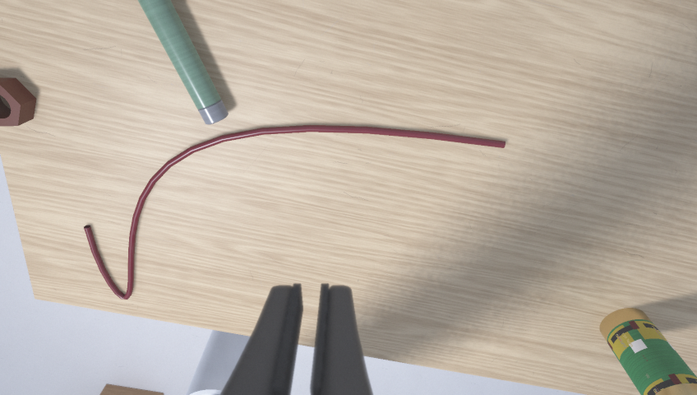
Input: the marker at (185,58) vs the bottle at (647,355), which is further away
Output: the bottle
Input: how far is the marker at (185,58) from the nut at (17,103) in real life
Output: 0.135 m
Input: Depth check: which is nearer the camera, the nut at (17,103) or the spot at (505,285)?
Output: the nut at (17,103)
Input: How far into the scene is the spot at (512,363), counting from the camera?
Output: 0.445 m
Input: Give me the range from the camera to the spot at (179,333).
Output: 1.514 m
